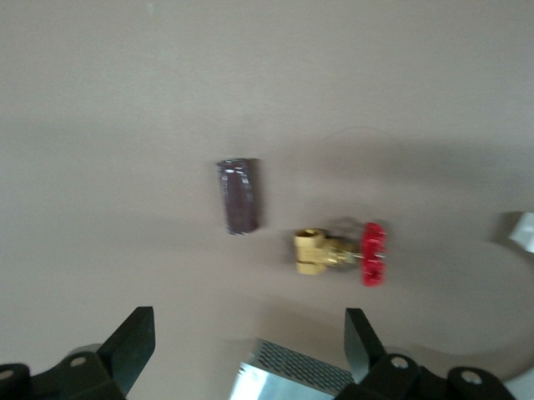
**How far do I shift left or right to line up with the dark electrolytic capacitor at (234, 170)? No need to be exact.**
2 cm to the left

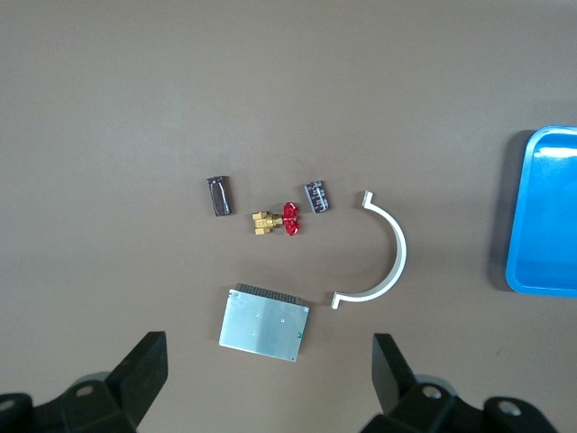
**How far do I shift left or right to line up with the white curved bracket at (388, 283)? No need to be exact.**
17 cm to the right

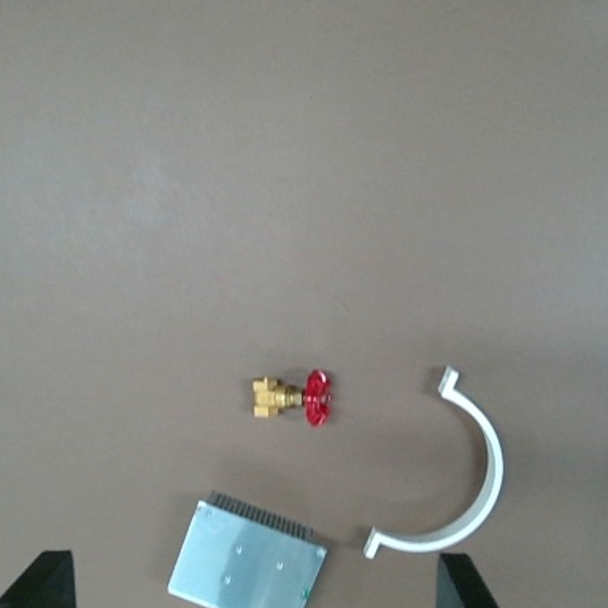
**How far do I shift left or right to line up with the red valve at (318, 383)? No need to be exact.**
3 cm to the right

